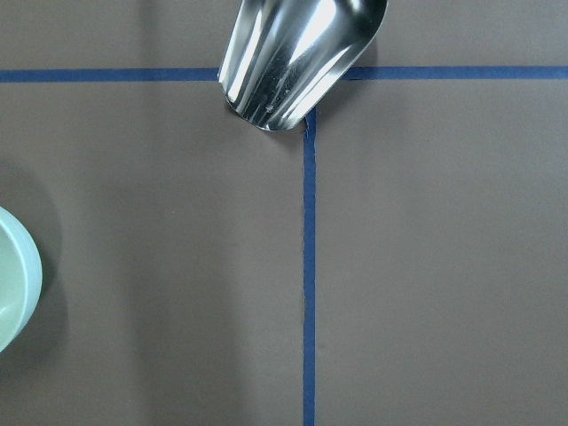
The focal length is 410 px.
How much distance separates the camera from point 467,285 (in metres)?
0.34

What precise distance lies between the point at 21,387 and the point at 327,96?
0.36m

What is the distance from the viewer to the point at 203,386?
350mm

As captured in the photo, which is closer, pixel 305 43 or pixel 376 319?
pixel 305 43

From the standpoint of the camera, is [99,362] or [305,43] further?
[99,362]

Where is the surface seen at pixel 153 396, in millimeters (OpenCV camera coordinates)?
(-113, 158, 351)

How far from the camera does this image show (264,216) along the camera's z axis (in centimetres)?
33.7

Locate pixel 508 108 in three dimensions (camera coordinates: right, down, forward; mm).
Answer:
(178, -82, 326)

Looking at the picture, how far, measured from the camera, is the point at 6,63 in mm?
330

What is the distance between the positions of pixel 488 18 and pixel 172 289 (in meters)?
0.33

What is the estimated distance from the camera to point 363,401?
34.8 cm

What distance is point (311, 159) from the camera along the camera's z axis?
33.3 cm

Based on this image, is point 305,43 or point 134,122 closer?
point 305,43

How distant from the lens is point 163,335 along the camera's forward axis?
34.7 centimetres

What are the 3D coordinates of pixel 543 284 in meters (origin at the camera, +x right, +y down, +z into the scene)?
(0.213, 0.060, 0.337)

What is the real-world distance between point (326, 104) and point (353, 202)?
82 mm

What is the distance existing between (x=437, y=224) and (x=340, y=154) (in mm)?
97

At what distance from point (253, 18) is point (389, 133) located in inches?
5.35

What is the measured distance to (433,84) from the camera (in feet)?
1.07

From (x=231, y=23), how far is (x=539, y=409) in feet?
1.34

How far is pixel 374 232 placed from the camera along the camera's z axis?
33.6 cm
